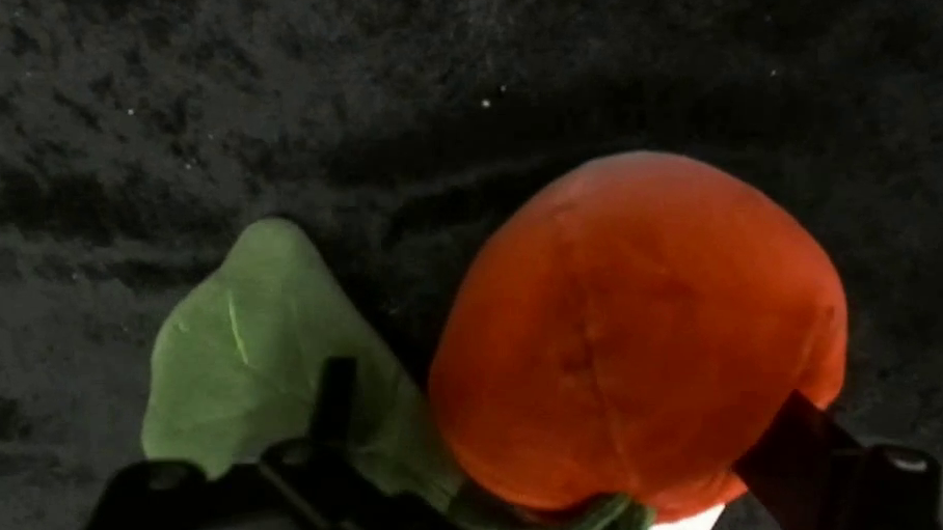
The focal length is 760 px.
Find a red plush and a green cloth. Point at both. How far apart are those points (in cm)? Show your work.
Red plush: pixel (649, 313), depth ≈ 13.0 cm
Green cloth: pixel (257, 326), depth ≈ 16.3 cm
Difference in the image plane ≈ 7.3 cm
Depth difference = 16.3 - 13.0 = 3.3 cm
Straight-line distance = √(difference in the image plane² + depth difference²) = √(7.3² + 3.3²) = 8.0 cm
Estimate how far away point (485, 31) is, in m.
0.17
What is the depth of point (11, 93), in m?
0.18
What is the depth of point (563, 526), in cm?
14.1
